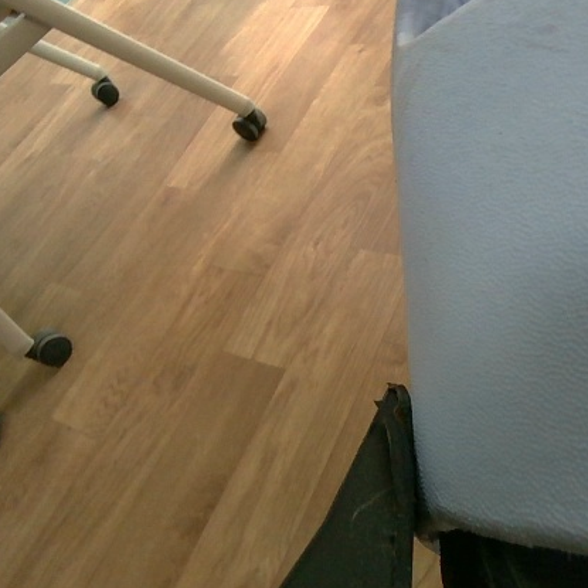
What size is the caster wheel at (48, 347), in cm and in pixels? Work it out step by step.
Actual size ~ 5.2 cm
Endpoints: (34, 341), (68, 357)
Size in the image = sqrt((68 - 34)**2 + (357 - 341)**2) = 38 px
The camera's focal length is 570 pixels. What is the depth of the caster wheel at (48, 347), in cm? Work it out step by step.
Distance = focal length * actual size / size in the image = 570 * 5.2 / 38 = 78.0 cm
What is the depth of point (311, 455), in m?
0.621
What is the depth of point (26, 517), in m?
0.716
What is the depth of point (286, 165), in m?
0.914
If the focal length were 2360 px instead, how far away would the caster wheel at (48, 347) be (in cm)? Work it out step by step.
Distance = focal length * actual size / size in the image = 2360 * 5.2 / 38 = 322.9 cm
